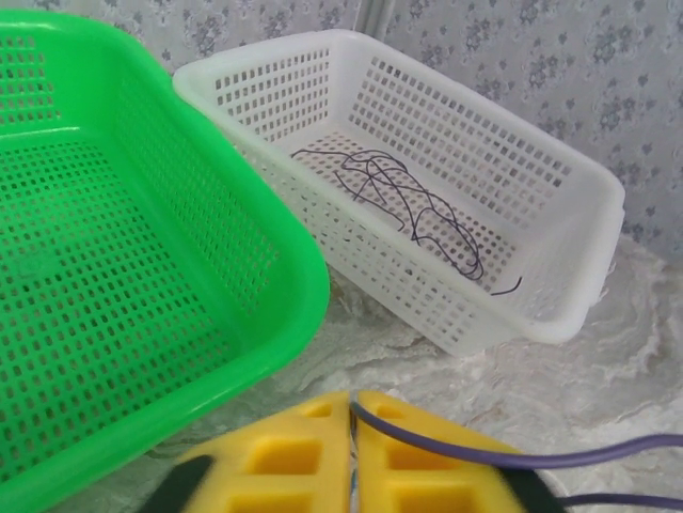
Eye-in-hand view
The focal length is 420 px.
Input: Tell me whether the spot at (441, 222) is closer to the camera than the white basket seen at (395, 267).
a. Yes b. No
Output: b
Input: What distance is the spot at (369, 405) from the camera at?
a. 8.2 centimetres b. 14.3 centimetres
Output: a
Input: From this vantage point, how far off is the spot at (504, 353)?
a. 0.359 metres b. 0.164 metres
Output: a
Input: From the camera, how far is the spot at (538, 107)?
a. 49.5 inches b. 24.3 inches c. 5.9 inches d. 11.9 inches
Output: b
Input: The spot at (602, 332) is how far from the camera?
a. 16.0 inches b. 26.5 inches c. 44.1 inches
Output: a
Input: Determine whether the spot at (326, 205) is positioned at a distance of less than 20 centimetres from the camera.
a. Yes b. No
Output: b
